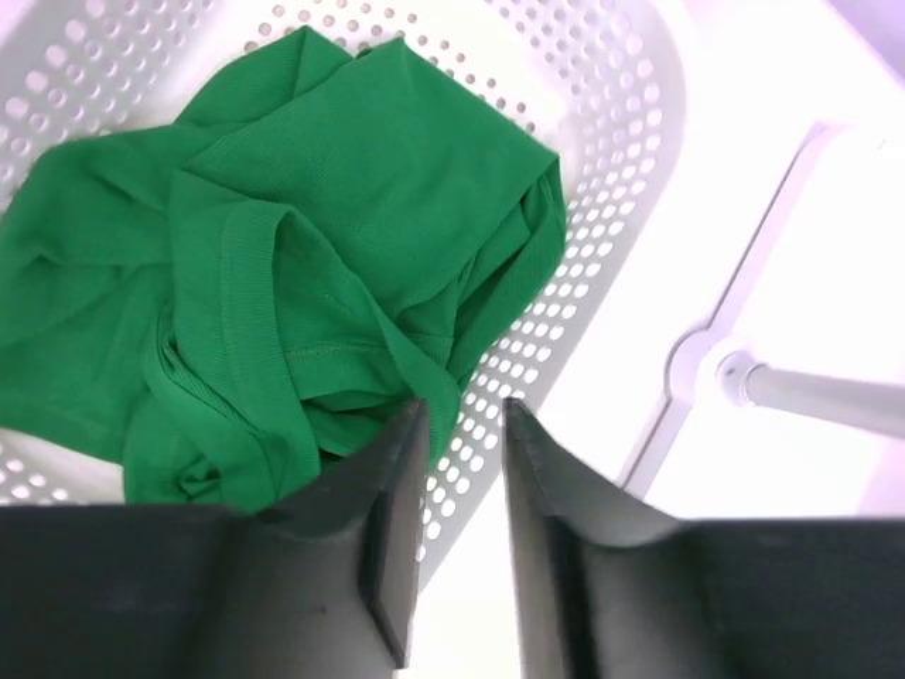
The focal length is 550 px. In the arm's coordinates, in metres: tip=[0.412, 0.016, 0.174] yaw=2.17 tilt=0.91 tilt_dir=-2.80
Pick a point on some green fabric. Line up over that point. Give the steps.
Green fabric: at (236, 282)
Where the gripper would land: (388, 379)
Gap right in the picture ~ -0.067 m
Gap up in the picture ~ 0.043 m
Picture right, in the arm's axes = (cos(yaw), sin(yaw)) = (cos(2.17), sin(2.17)) = (-0.564, 0.826)
Picture up, in the arm's axes = (-sin(yaw), cos(yaw)) = (-0.826, -0.564)
Move = gap right * picture right + gap up * picture up = -0.067 * (-0.564, 0.826) + 0.043 * (-0.826, -0.564) = (0.002, -0.080) m
Goal = tip + move = (0.412, 0.016) + (0.002, -0.080) = (0.414, -0.064) m
Distance to move = sqrt(0.002**2 + (-0.080)**2) = 0.080 m
Lined up already (within 0.02 m)? 0.080 >= 0.02, so no
